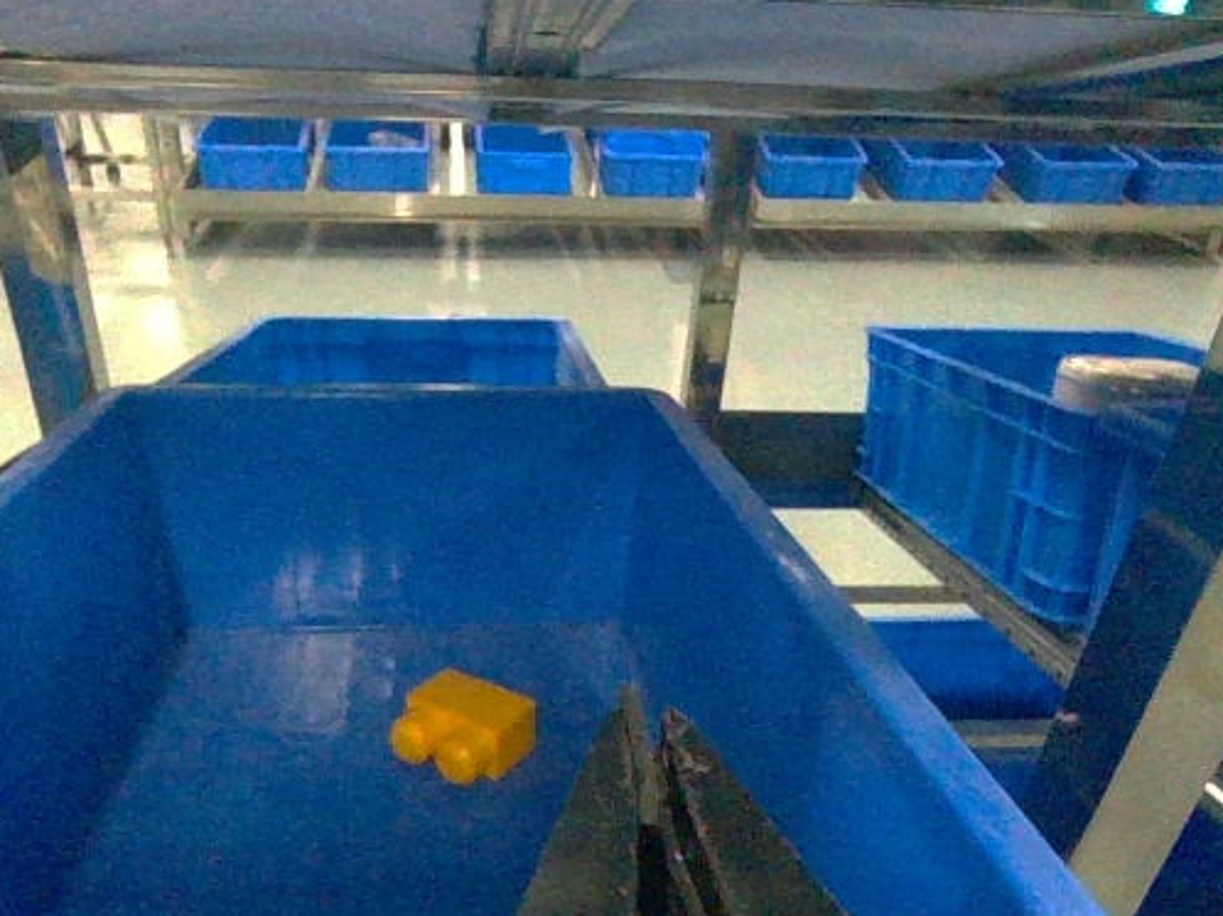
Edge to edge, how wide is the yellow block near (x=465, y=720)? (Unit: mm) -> 68
